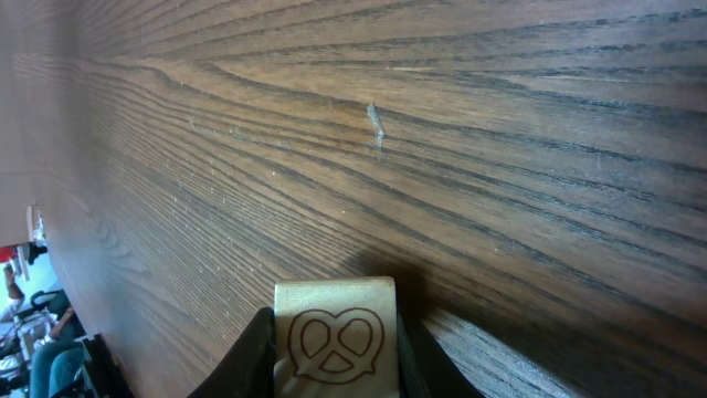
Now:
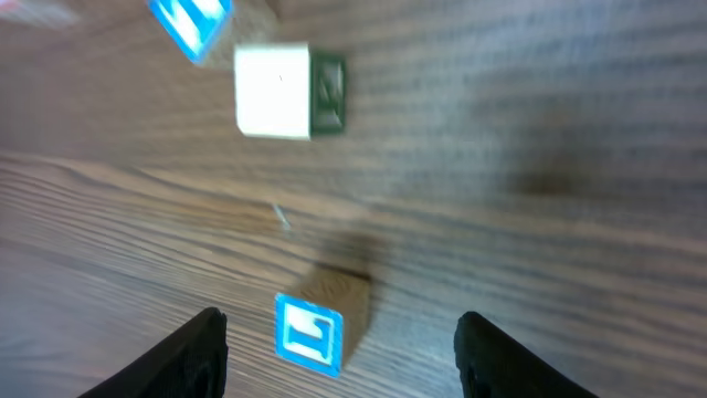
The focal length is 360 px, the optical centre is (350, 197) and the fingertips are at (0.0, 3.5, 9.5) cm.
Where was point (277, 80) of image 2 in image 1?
out of view
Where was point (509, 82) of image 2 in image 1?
out of view
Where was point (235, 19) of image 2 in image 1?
out of view
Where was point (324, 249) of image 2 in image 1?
[425, 176]
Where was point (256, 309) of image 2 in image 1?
[322, 261]
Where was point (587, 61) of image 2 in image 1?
out of view
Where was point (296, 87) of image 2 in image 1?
out of view
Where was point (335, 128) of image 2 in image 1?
out of view
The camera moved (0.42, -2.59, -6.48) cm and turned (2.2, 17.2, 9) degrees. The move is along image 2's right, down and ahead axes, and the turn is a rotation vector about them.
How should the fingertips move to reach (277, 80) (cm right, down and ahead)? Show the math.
Same point in image 1: out of view, so can't triangulate
Depth ~ 12.3 cm
Right of the camera = (x - centre x) * depth / focal length = (277 - 350) * 12.3 / 360 = -2.5 cm
Down from the camera = (y - centre y) * depth / focal length = (80 - 197) * 12.3 / 360 = -4.0 cm
Offset = (right, down, depth) - fingertips = (-2.5, -4.0, 12.3) - (0.0, 3.5, 9.5) = (-2.5, -7.5, 2.8) cm
Between the fingers? no
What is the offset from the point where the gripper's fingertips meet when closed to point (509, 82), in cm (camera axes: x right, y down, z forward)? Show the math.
Same point in image 1: out of view, so can't triangulate
Depth ~ 12.2 cm
Right of the camera = (x - centre x) * depth / focal length = (509 - 350) * 12.2 / 360 = 5.4 cm
Down from the camera = (y - centre y) * depth / focal length = (82 - 197) * 12.2 / 360 = -3.9 cm
Offset = (right, down, depth) - fingertips = (5.4, -3.9, 12.2) - (0.0, 3.5, 9.5) = (5.4, -7.4, 2.7) cm
Between the fingers? no
